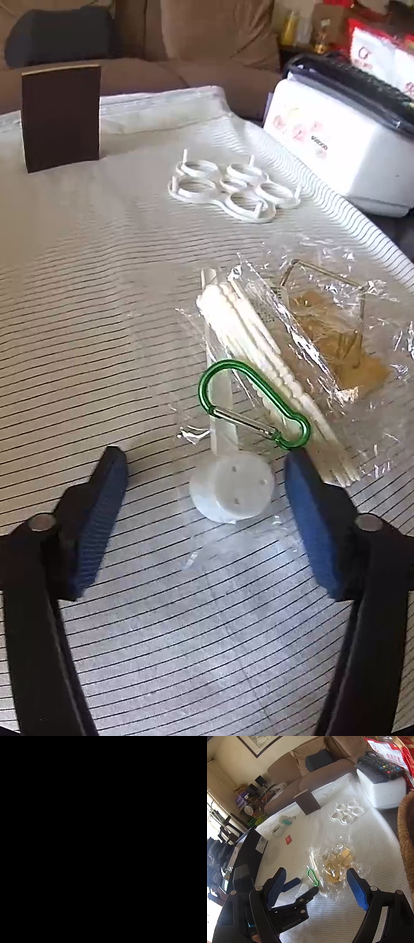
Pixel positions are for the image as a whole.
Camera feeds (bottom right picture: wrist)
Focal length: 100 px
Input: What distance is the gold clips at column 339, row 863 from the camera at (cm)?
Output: 21.3 cm.
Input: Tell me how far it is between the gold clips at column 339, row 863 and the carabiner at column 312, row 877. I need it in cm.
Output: 7.4 cm.
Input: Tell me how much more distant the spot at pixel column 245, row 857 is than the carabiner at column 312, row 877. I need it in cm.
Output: 11.6 cm.
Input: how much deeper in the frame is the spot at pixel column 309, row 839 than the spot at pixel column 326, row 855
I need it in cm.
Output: 7.3 cm.
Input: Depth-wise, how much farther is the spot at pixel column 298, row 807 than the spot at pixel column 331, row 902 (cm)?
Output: 35.4 cm.
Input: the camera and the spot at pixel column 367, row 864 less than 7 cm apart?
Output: Nope.
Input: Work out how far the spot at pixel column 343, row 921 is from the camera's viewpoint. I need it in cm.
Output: 13.0 cm.
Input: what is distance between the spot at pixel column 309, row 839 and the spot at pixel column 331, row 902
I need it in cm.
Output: 20.3 cm.
